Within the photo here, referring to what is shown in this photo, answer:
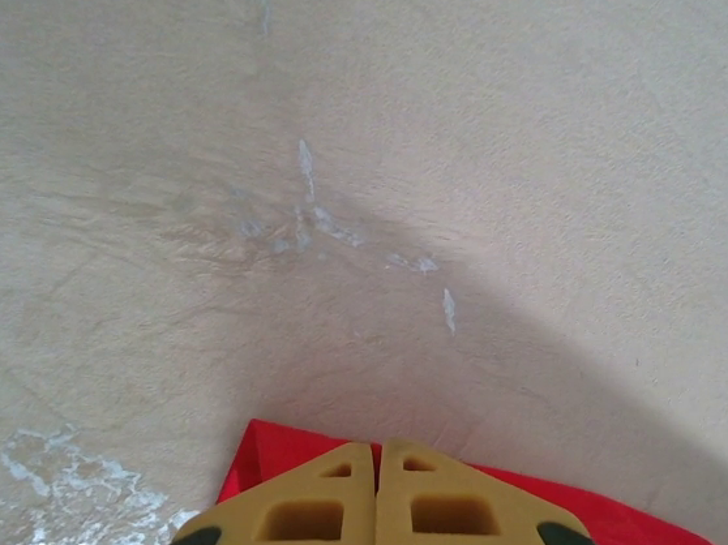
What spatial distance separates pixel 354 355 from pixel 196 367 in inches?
1.85

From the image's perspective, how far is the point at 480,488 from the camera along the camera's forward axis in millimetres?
71

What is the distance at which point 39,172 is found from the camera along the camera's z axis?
0.14 meters

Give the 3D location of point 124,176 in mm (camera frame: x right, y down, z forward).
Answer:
(-66, -27, 141)

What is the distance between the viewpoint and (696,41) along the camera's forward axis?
7.17 inches

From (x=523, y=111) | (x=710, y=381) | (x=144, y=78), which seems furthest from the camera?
(x=710, y=381)

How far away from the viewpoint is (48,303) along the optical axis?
0.14 meters

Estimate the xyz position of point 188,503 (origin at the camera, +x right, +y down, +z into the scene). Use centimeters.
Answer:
(-5.2, 6.9, 14.9)

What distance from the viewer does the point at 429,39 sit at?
16.0cm

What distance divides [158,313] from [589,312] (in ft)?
0.47

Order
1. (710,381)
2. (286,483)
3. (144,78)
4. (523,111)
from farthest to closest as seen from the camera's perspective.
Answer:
(710,381) > (523,111) > (144,78) > (286,483)

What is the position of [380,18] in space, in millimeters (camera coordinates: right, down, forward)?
(5, -77, 156)

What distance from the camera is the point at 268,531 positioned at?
6.9 centimetres

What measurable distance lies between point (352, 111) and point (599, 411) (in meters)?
0.14

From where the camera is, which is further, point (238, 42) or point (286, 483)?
point (238, 42)

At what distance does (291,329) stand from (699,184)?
0.519 feet

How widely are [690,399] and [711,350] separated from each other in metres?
0.02

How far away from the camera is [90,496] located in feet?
0.47

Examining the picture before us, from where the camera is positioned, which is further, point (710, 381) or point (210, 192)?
point (710, 381)

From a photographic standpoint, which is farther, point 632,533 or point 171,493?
point 632,533

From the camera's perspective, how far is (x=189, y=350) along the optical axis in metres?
0.15

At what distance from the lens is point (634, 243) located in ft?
0.59

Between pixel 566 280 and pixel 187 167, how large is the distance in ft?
0.42
